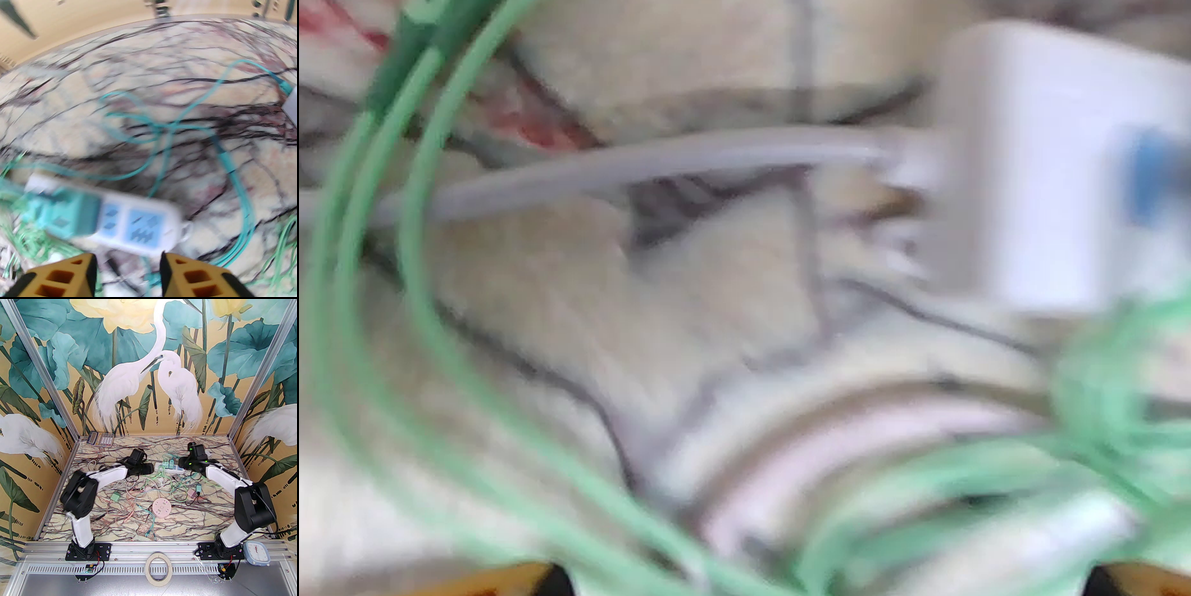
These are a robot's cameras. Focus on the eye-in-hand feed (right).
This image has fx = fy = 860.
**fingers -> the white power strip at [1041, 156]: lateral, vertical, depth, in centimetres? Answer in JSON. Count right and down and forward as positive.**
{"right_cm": 4.5, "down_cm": -2.0, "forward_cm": 7.0}

